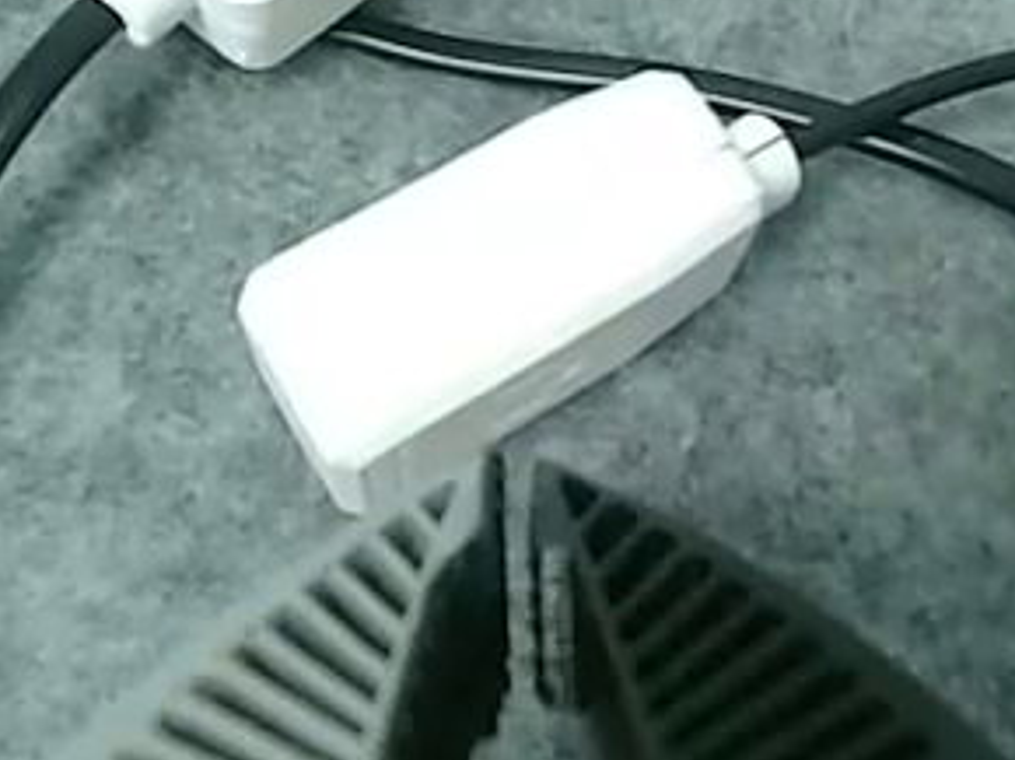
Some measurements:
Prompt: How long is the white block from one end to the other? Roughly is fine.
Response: approx. 4 centimetres

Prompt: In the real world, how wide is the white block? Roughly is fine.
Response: approx. 2 centimetres

